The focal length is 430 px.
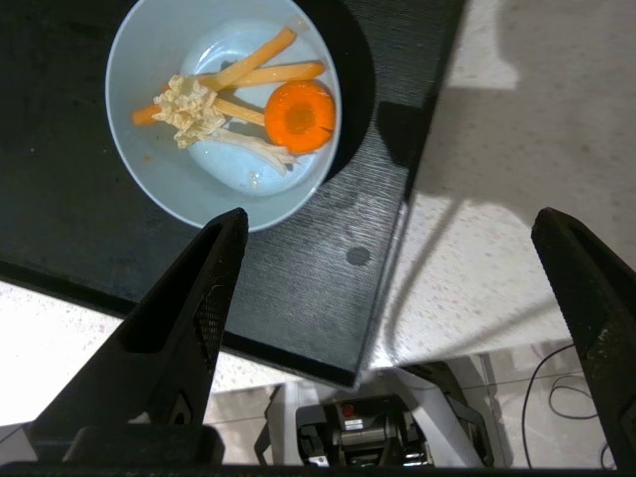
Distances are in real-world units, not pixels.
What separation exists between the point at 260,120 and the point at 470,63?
0.115 metres

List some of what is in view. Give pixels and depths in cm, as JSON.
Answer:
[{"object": "scraps", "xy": [238, 112], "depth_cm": 23.0}, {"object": "tray", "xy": [13, 218], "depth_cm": 30.3}, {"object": "dish", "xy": [159, 166], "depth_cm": 23.9}]

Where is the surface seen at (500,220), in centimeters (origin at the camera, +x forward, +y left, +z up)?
(22.9, -10.3, 1.0)

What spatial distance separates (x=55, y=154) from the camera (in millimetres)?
282

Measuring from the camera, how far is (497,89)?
214mm

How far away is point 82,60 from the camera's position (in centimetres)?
26.1

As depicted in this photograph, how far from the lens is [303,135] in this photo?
0.223 metres

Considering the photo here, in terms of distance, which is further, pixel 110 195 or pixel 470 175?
pixel 110 195

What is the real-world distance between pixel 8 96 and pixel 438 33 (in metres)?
0.263

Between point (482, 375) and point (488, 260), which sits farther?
point (482, 375)

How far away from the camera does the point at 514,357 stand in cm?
109.7

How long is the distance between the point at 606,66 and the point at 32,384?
1.423 feet

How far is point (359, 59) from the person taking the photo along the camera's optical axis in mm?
223

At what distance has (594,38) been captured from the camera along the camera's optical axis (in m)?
0.197

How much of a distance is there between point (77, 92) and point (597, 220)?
31.1 cm

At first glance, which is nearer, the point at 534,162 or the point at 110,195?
the point at 534,162

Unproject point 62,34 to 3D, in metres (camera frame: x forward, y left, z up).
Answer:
(0.260, 0.147, 0.119)

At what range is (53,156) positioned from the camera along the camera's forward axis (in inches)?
11.16
